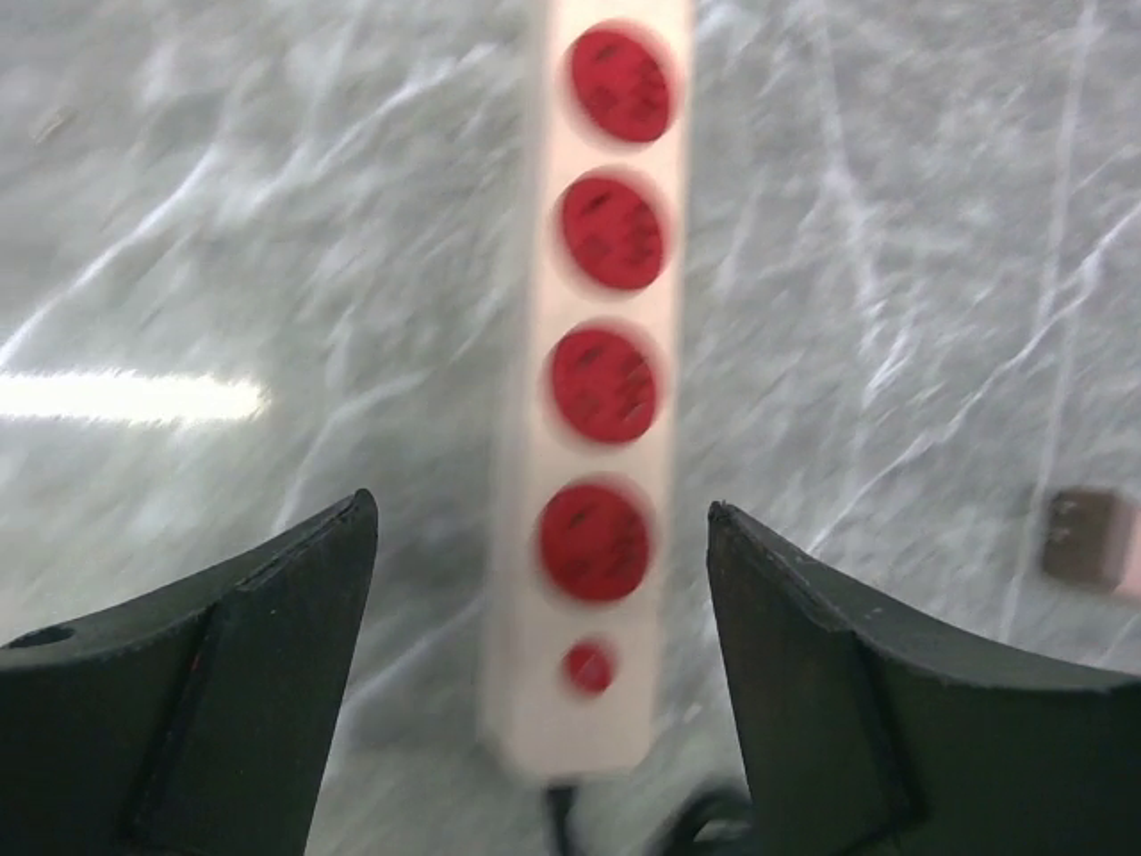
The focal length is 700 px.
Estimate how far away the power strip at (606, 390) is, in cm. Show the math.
Actual size ≈ 5.0 cm
Opposite edges: (510, 385), (675, 394)
Size in pixels = √((675 − 510)² + (394 − 385)²) = 165 px
Distance = focal length × actual size / size in pixels = 700 × 5.0 / 165 = 21.2 cm
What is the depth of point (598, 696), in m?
0.197
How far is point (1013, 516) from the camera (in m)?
0.303
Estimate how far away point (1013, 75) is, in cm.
31.2
